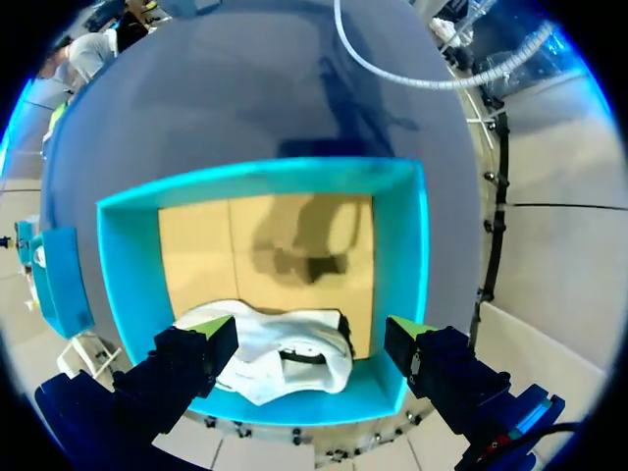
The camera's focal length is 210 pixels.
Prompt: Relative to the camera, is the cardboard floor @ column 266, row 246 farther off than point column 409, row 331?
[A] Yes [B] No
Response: [A] Yes

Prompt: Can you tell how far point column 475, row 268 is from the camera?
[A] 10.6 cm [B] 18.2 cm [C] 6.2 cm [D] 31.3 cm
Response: [D] 31.3 cm

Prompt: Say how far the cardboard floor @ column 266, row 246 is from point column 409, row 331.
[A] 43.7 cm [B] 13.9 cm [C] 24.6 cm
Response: [C] 24.6 cm

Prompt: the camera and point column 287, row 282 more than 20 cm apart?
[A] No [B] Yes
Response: [B] Yes

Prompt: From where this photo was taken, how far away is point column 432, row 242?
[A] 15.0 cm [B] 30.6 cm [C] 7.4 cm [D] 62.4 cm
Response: [B] 30.6 cm

